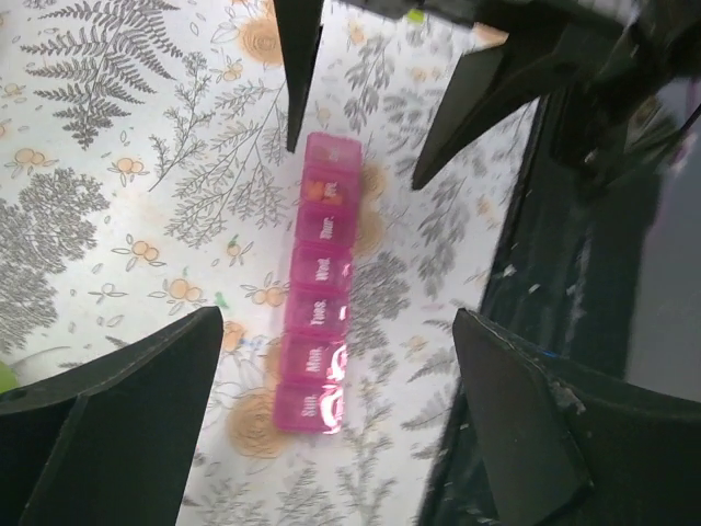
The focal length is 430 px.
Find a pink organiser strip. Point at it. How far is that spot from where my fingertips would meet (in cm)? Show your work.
Where the fingertips would meet: pixel (337, 319), depth ≈ 14.9 cm
Pink organiser strip: pixel (318, 317), depth ≈ 26.5 cm
Ahead = object depth - fingertip depth = 26.5 - 14.9 = 11.6 cm
Right of the fingertips ≈ -1.3 cm
Down from the fingertips ≈ 1.3 cm
Distance = √(ahead² + right² + down²) = √(11.6² + (-1.3)² + 1.3²) = 11.7 cm
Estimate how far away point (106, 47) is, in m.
0.310
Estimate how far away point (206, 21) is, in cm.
33.7
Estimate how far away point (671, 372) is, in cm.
34.6
